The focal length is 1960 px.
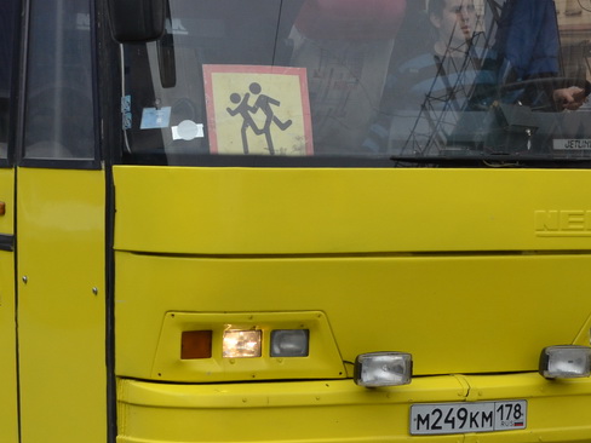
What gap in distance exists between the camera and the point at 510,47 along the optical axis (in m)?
7.34

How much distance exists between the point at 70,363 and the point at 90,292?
0.32m

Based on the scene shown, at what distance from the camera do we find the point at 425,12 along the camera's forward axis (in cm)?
721

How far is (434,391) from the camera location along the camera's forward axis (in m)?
7.04

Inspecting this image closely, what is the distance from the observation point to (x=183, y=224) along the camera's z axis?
6645 millimetres

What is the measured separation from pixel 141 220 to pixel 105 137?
365mm

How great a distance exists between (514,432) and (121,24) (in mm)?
2099

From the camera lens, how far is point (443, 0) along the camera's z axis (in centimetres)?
725

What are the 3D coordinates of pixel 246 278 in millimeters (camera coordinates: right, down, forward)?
(-168, 196, 6699)

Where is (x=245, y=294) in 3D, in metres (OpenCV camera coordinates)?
(-0.17, 0.25, 6.71)

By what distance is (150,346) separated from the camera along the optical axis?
6.72 metres

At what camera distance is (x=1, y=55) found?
7866mm

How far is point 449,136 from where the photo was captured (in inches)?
280

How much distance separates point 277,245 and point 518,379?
1.14m

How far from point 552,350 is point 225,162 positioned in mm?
1517

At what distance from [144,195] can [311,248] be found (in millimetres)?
607

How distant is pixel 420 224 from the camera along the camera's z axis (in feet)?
23.1

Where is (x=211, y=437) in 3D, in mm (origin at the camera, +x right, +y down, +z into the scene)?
(-284, 728, 6623)
